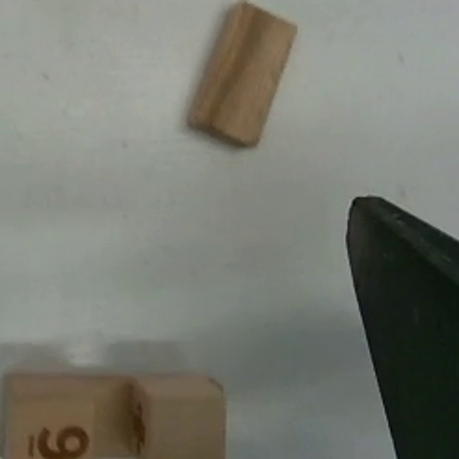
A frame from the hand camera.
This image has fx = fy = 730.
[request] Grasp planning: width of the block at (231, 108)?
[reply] Somewhere near 32 mm.
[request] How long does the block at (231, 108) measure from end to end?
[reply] 61 mm end to end.
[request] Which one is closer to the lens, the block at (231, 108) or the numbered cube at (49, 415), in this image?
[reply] The numbered cube is the nearer one.
